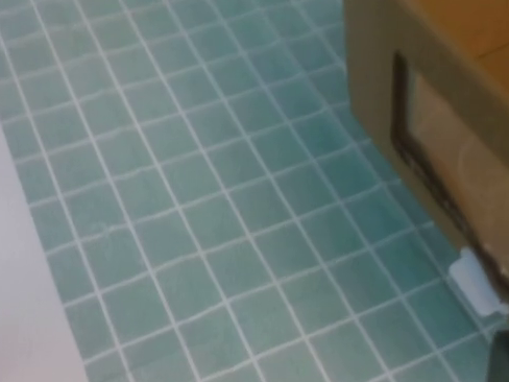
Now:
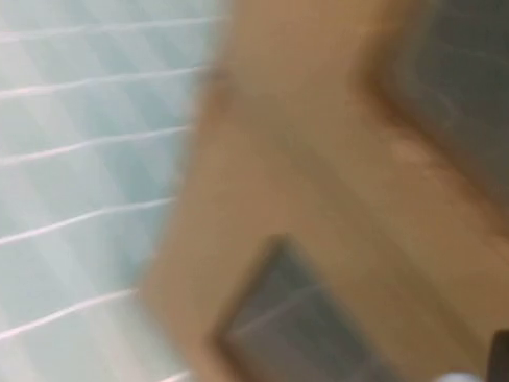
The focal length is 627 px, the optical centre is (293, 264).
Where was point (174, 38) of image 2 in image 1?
out of view
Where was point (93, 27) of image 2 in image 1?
out of view
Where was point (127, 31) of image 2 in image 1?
out of view
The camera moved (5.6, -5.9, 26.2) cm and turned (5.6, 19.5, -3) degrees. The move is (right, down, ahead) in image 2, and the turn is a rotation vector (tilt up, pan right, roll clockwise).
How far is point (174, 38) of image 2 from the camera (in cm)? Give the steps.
Same point in image 1: out of view, so can't triangulate
Depth by eye ≈ 45.7 cm
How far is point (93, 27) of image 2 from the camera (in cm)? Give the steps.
Same point in image 1: out of view, so can't triangulate
Depth by eye ≈ 43.1 cm
